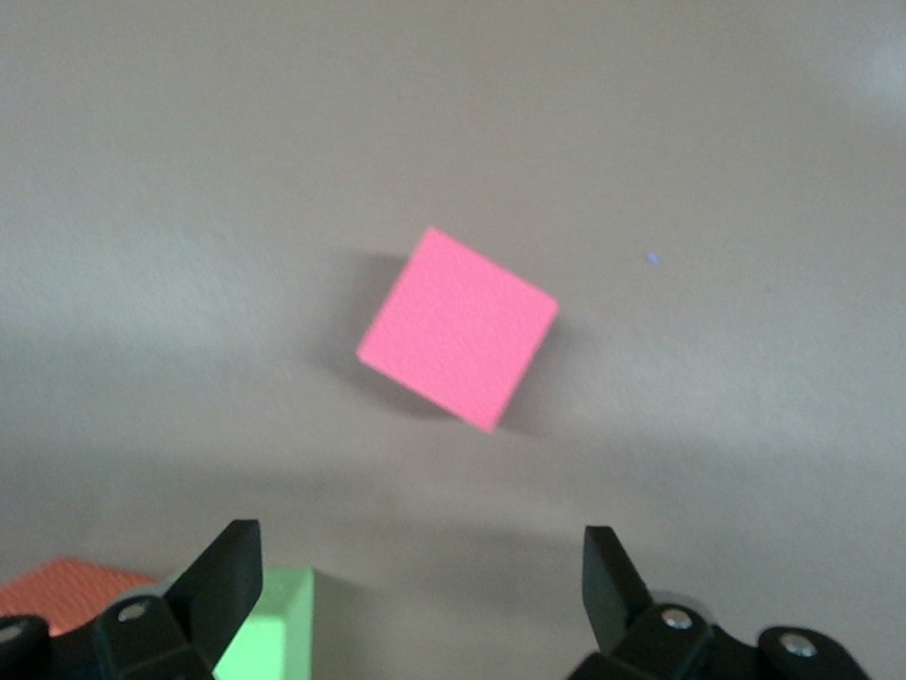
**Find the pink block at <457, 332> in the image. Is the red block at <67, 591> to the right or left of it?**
left

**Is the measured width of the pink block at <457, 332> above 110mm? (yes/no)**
no

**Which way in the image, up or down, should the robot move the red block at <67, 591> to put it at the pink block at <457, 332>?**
up

